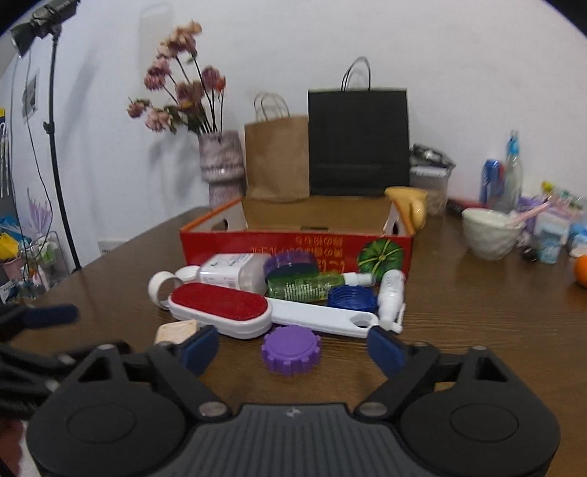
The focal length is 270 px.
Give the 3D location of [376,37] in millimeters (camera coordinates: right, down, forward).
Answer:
(229, -644, 545)

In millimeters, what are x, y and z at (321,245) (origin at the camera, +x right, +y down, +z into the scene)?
(33, -25, 341)

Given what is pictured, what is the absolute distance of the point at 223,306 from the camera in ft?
0.900

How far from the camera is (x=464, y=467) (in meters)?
0.032

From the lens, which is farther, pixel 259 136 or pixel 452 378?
pixel 259 136

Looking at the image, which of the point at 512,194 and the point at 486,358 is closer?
the point at 486,358

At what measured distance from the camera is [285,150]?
0.708 metres

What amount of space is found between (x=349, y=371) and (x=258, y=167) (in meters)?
0.677

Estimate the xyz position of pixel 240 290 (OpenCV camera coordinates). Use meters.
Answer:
(-0.061, 0.028, 0.298)

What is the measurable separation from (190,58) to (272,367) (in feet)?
2.213

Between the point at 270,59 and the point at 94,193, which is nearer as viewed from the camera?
the point at 270,59

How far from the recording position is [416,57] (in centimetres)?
54.2

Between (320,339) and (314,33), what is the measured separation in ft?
2.688

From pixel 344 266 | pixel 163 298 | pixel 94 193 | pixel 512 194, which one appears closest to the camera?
pixel 163 298

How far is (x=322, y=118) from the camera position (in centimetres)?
61.2

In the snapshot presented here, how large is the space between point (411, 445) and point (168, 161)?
1.078m

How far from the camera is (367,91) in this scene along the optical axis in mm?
549

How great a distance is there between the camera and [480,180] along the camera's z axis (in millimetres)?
640

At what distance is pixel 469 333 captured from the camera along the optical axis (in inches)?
9.53

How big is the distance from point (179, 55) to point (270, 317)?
0.986 metres

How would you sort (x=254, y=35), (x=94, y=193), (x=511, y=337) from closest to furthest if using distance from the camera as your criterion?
(x=511, y=337)
(x=254, y=35)
(x=94, y=193)

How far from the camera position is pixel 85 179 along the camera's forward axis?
3.482 ft

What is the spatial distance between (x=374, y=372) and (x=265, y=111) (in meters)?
0.780
